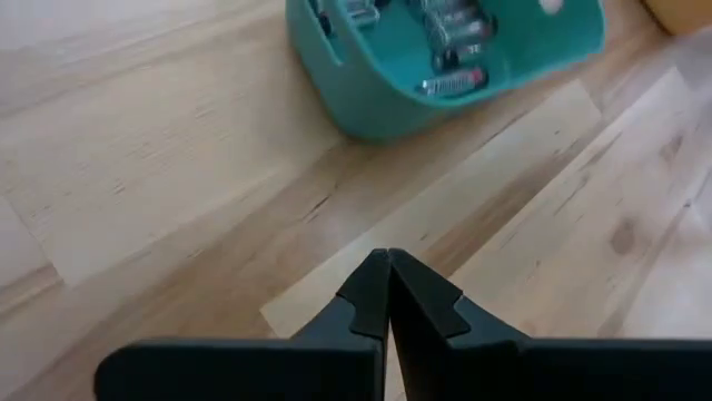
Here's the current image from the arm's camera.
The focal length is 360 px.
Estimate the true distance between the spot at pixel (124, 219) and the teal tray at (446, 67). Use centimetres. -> around 18.4 cm
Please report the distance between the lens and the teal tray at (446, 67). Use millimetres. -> around 214 mm
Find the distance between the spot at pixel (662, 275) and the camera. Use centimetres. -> around 26.0 cm
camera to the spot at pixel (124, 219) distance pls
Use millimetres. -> around 135 mm
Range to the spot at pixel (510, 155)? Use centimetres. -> around 22.6 cm
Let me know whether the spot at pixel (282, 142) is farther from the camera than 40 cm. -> nope
